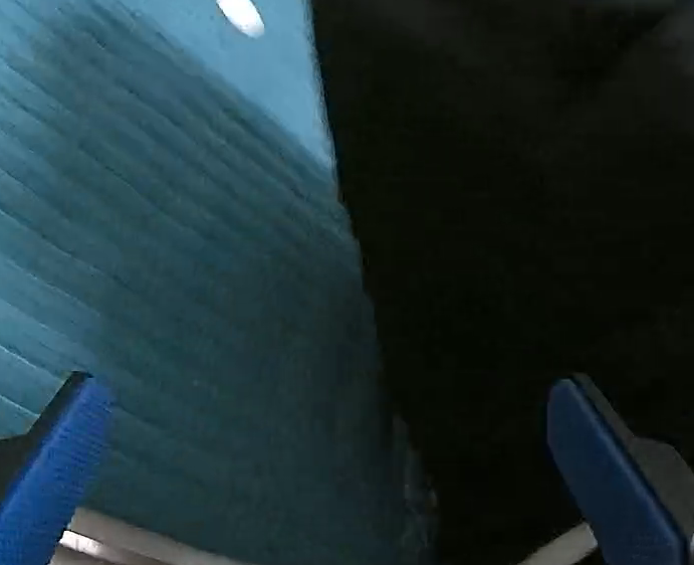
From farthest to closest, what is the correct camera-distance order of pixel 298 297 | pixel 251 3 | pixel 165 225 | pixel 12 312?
pixel 251 3 → pixel 298 297 → pixel 165 225 → pixel 12 312

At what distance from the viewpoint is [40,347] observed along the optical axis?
0.237 metres

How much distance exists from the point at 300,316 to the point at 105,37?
7.85 inches

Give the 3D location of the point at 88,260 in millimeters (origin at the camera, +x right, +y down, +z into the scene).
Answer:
(-119, -8, 267)

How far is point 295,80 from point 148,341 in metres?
0.248

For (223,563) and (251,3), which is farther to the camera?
(251,3)

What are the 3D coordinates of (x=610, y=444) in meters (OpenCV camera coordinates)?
(0.042, 0.027, 0.090)

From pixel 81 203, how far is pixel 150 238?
41mm

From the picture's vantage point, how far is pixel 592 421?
9.6 centimetres

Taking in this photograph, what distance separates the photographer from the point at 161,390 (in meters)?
0.276

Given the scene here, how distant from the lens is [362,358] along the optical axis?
38.4cm

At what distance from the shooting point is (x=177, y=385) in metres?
0.283

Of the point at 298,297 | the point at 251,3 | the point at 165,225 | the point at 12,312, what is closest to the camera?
the point at 12,312

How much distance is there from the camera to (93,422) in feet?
0.344

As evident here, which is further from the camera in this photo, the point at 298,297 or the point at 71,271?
the point at 298,297

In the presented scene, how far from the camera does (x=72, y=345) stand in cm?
24.9

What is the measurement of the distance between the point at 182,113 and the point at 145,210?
0.076m

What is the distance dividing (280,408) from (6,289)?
0.512ft

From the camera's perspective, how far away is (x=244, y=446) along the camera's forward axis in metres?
0.298

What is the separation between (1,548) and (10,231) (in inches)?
8.11

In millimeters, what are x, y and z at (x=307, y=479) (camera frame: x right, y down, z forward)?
(-21, 107, 320)

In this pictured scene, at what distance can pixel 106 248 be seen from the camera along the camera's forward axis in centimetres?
27.7

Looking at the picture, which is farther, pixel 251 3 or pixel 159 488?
pixel 251 3
